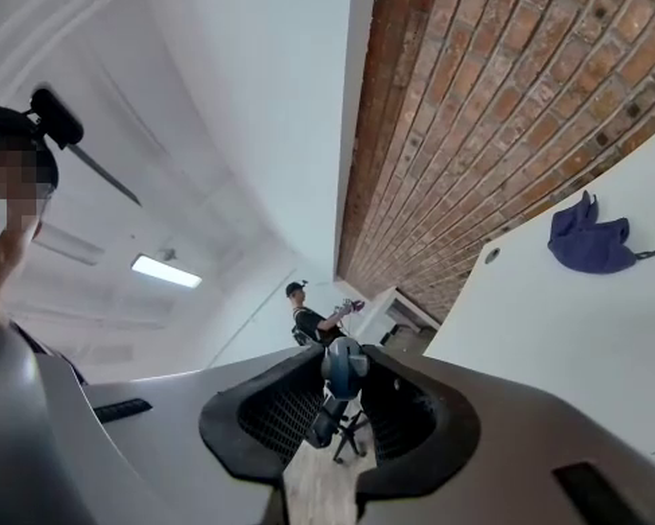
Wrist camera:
Give me the depth of the point at x=393, y=314. Give it in m.
About 2.80m.
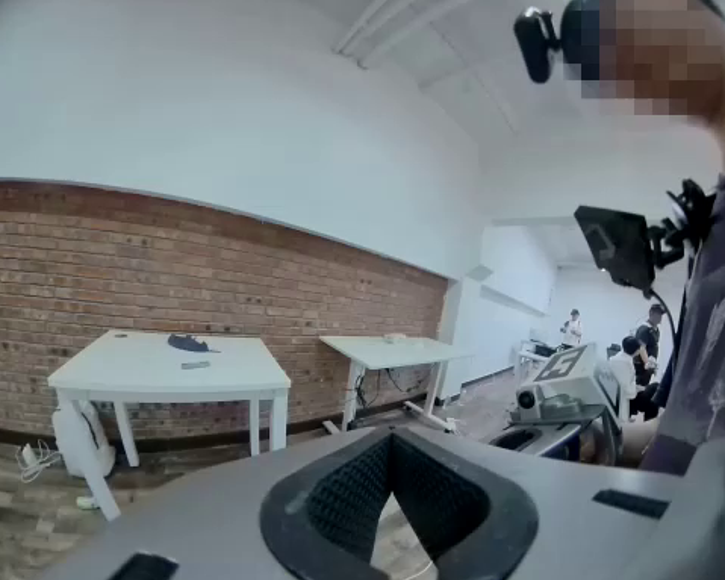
Give me the depth of the utility knife at x=192, y=365. Give it in m.
About 0.67m.
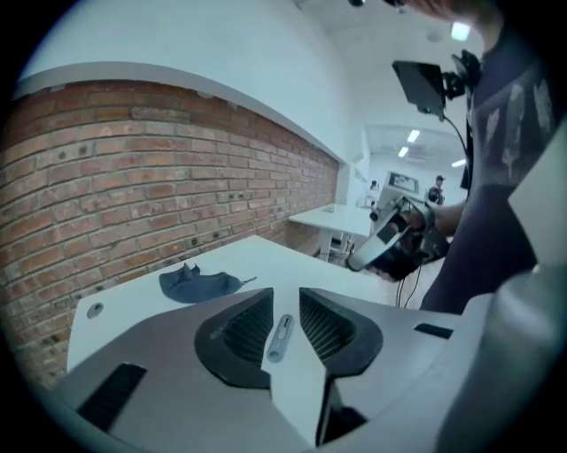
Give me the depth of the knife at x=279, y=336. Give it in m.
About 0.20m.
